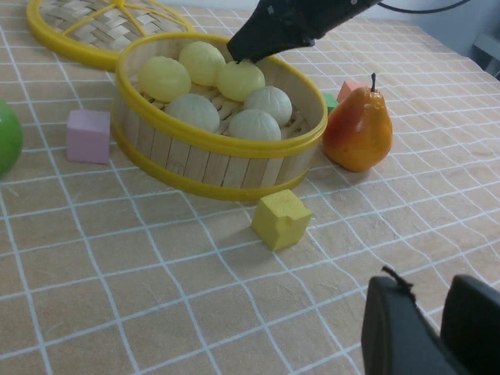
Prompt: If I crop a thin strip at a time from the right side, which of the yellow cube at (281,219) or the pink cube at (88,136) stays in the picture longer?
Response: the pink cube

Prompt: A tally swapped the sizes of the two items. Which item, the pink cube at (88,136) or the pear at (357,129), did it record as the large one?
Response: the pink cube

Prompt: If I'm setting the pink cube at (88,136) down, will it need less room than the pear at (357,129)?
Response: yes

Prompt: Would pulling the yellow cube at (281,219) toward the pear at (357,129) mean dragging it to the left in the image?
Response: no

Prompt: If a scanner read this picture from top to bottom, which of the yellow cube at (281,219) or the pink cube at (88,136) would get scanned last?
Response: the yellow cube

